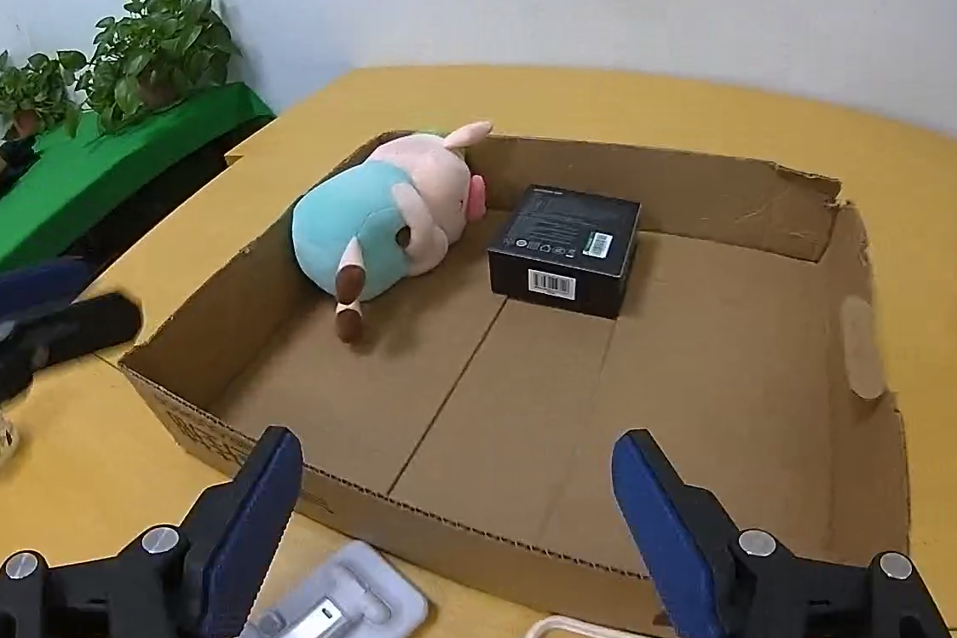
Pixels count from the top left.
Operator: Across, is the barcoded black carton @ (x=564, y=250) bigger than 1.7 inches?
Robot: Yes
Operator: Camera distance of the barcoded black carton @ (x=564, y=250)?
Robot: About 14.8 inches
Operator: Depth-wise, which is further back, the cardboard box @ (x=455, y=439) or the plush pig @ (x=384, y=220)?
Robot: The plush pig
